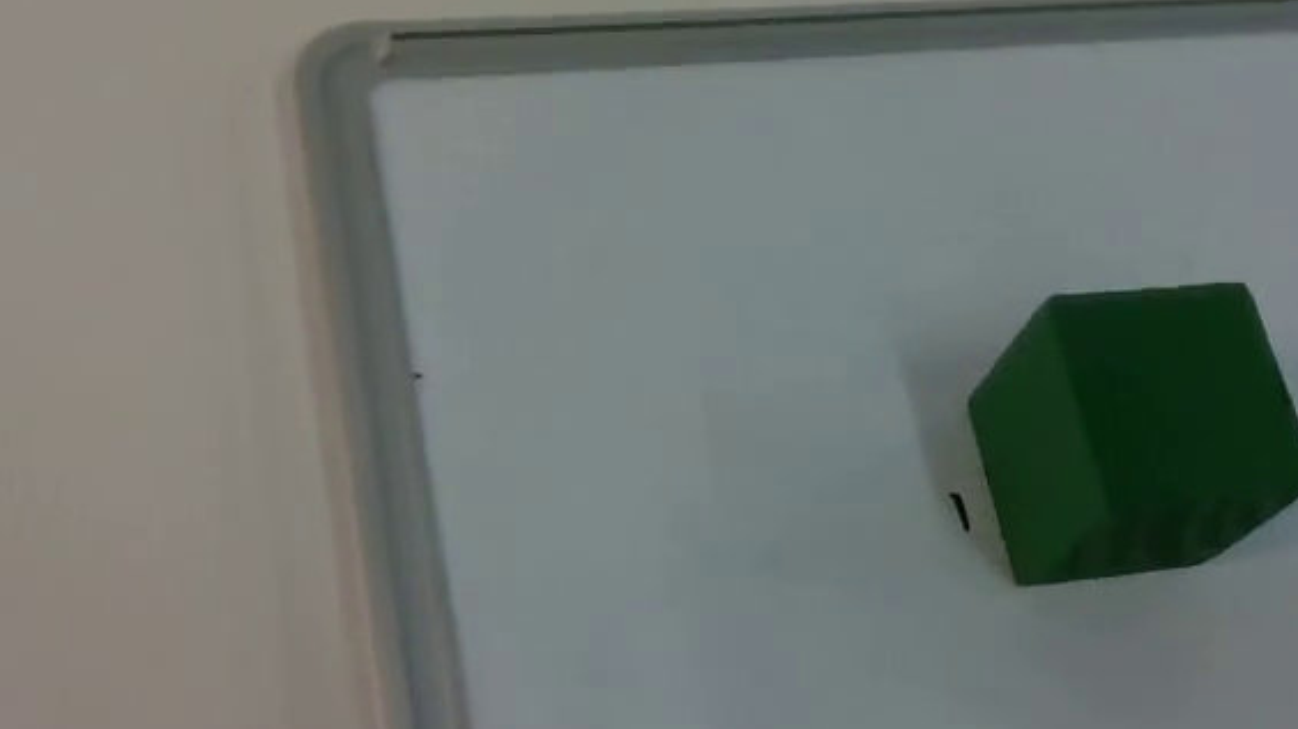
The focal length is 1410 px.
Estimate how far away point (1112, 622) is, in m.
0.331
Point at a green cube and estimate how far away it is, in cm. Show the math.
Position in the image: (1142, 431)
Opposite edges: (984, 471), (1285, 385)
Size in the image = sqrt((1285 - 984)^2 + (471 - 385)^2) = 313 px
Real size: about 6.9 cm
Distance = focal length * real size / size in the image = 1410 * 6.9 / 313 = 31.1 cm
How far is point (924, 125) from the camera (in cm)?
38.2
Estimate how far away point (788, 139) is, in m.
0.372
